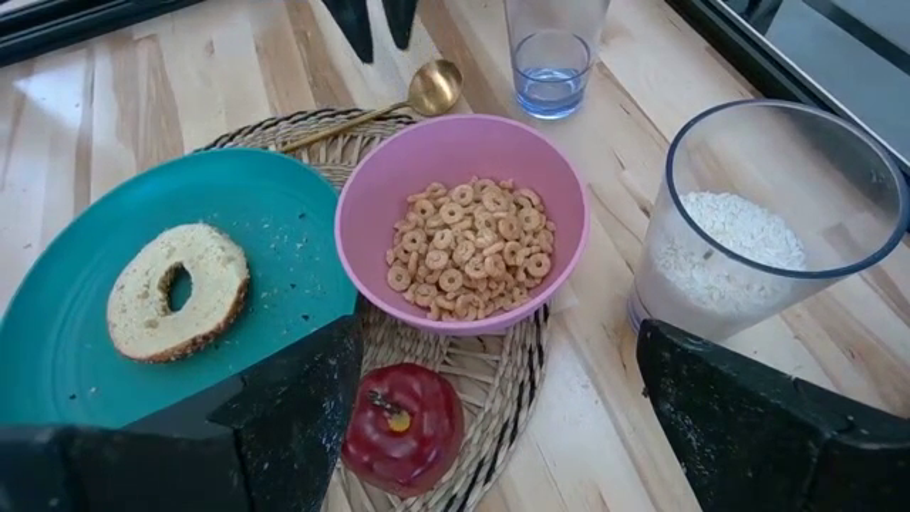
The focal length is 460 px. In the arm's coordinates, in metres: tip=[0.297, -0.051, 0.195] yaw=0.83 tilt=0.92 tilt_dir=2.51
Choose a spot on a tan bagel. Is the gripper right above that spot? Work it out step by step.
Tan bagel: at (175, 290)
Where the gripper would land: (524, 462)
Error right in the image: about -0.248 m
Error up in the image: about 0.115 m
Image right, in the arm's axes = (cos(yaw), sin(yaw)) = (cos(0.83), sin(0.83)) = (0.675, 0.738)
Image up, in the arm's axes = (-sin(yaw), cos(yaw)) = (-0.738, 0.675)
Move = error right * image right + error up * image up = -0.248 * (0.675, 0.738) + 0.115 * (-0.738, 0.675) = (-0.252, -0.105) m
Target = tip + move = (0.297, -0.051) + (-0.252, -0.105) = (0.045, -0.156) m
Distance to move = sqrt((-0.252)^2 + (-0.105)^2) = 0.273 m
Lined up (within 0.02 m)? 0.273 >= 0.02, so no
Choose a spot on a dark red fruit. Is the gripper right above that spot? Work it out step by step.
Dark red fruit: at (401, 425)
Where the gripper would land: (524, 462)
Error right in the image: about -0.058 m
Error up in the image: about 0.008 m
Image right, in the arm's axes = (cos(yaw), sin(yaw)) = (cos(0.83), sin(0.83)) = (0.675, 0.738)
Image up, in the arm's axes = (-sin(yaw), cos(yaw)) = (-0.738, 0.675)
Move = error right * image right + error up * image up = -0.058 * (0.675, 0.738) + 0.008 * (-0.738, 0.675) = (-0.045, -0.037) m
Target = tip + move = (0.297, -0.051) + (-0.045, -0.037) = (0.252, -0.088) m
Distance to move = sqrt((-0.045)^2 + (-0.037)^2) = 0.058 m
Lined up (within 0.02 m)? 0.058 >= 0.02, so no
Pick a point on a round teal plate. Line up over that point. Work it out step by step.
Round teal plate: at (86, 313)
Where the gripper would land: (524, 462)
Error right in the image: about -0.320 m
Error up in the image: about 0.103 m
Image right, in the arm's axes = (cos(yaw), sin(yaw)) = (cos(0.83), sin(0.83)) = (0.675, 0.738)
Image up, in the arm's axes = (-sin(yaw), cos(yaw)) = (-0.738, 0.675)
Move = error right * image right + error up * image up = -0.320 * (0.675, 0.738) + 0.103 * (-0.738, 0.675) = (-0.292, -0.167) m
Target = tip + move = (0.297, -0.051) + (-0.292, -0.167) = (0.005, -0.218) m
Distance to move = sqrt((-0.292)^2 + (-0.167)^2) = 0.336 m
Lined up before moving (within 0.02 m)? 0.336 >= 0.02, so no
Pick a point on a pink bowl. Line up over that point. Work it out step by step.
Pink bowl: at (462, 219)
Where the gripper would land: (524, 462)
Error right in the image: about -0.031 m
Error up in the image: about 0.149 m
Image right, in the arm's axes = (cos(yaw), sin(yaw)) = (cos(0.83), sin(0.83)) = (0.675, 0.738)
Image up, in the arm's axes = (-sin(yaw), cos(yaw)) = (-0.738, 0.675)
Move = error right * image right + error up * image up = -0.031 * (0.675, 0.738) + 0.149 * (-0.738, 0.675) = (-0.131, 0.078) m
Target = tip + move = (0.297, -0.051) + (-0.131, 0.078) = (0.166, 0.027) m
Distance to move = sqrt((-0.131)^2 + 0.078^2) = 0.152 m
Lined up before moving (within 0.02 m)? 0.152 >= 0.02, so no
